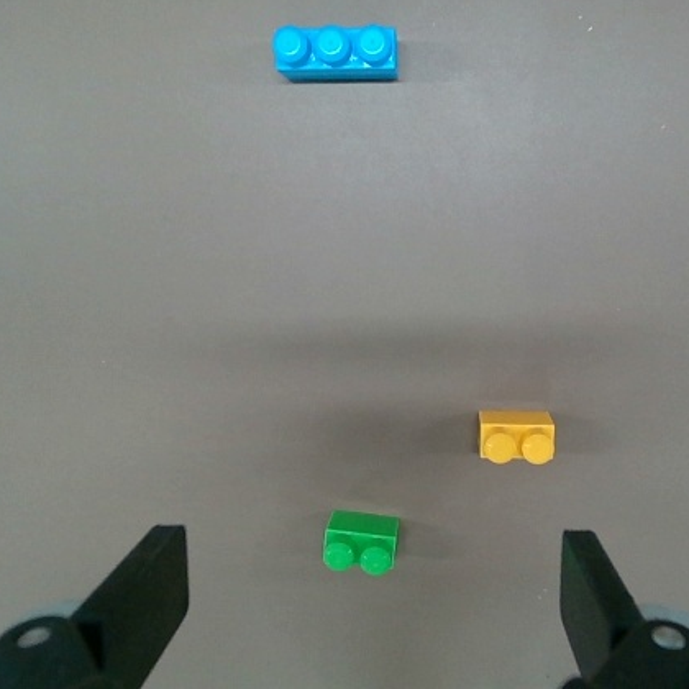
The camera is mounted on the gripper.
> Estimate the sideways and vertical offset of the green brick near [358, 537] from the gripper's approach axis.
41 millimeters to the left, 177 millimeters down
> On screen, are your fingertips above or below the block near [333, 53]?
below
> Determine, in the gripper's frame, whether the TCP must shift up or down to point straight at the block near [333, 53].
up
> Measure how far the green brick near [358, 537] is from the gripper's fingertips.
418 millimeters
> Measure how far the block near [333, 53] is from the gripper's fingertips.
412 millimeters
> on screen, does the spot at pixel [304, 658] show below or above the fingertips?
below
